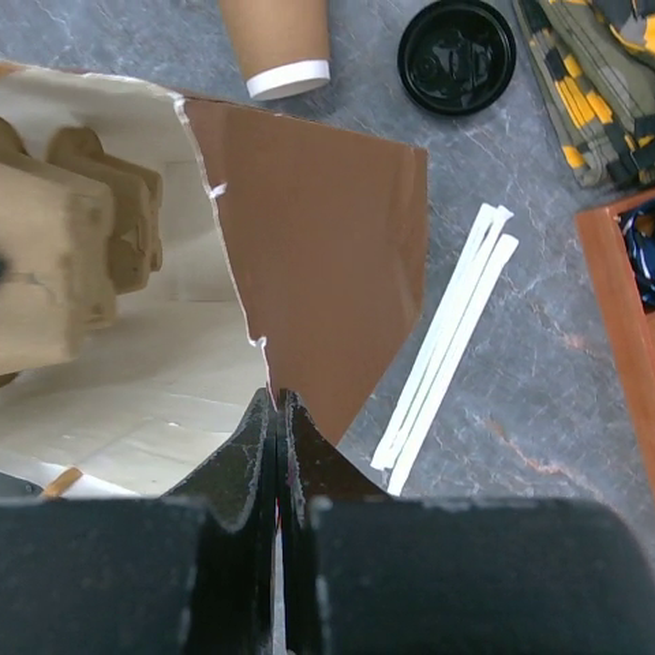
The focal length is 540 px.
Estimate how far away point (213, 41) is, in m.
0.429
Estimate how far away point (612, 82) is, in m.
0.395
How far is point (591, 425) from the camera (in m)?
0.461
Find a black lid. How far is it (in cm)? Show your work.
Position in the image: (456, 55)
Opposite edges: (399, 57), (515, 57)
Span in the image = 515 - 399 = 116 px
Actual span: about 8.9 cm
Distance = focal length * actual span / span in the image = 540 * 8.9 / 116 = 41.4 cm
